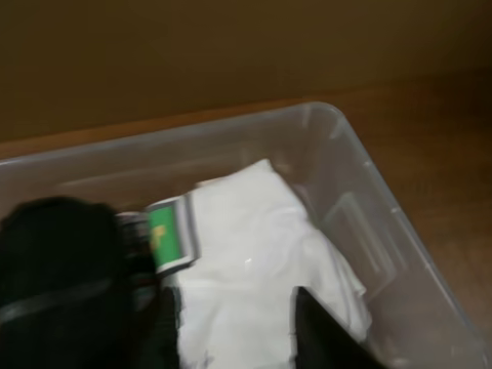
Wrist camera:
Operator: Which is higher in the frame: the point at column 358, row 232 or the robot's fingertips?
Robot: The point at column 358, row 232.
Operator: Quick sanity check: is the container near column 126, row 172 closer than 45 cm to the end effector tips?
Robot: Yes.
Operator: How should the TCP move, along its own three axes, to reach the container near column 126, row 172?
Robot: 11.5 cm left, then 6.8 cm down, then 24.4 cm forward.
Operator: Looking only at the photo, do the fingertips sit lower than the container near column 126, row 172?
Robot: Yes.
